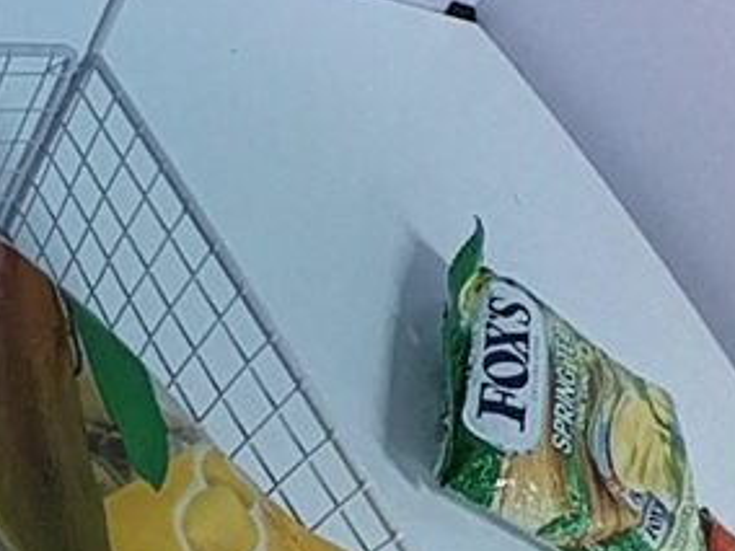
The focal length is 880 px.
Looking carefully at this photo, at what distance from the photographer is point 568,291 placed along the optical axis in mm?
483

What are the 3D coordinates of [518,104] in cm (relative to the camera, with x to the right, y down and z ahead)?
(11.3, -12.1, 63.2)

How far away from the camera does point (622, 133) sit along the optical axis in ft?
2.18

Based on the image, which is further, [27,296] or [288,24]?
[288,24]

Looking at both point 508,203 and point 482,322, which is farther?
point 508,203

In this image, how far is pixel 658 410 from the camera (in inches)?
15.70

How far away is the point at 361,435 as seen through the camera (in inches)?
12.40

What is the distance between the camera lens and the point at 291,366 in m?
0.20

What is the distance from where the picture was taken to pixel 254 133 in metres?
0.40

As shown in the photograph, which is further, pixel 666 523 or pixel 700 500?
pixel 700 500

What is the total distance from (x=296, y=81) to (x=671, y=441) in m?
0.26

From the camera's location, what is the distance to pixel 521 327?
1.233ft

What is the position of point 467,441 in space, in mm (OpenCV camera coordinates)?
(38, 60, 321)

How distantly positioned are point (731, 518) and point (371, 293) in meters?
0.24

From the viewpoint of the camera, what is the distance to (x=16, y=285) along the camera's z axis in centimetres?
13.8

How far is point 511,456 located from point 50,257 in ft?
0.59

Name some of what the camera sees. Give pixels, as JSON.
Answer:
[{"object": "shelf", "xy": [213, 314]}]

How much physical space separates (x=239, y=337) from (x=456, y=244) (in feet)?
0.54
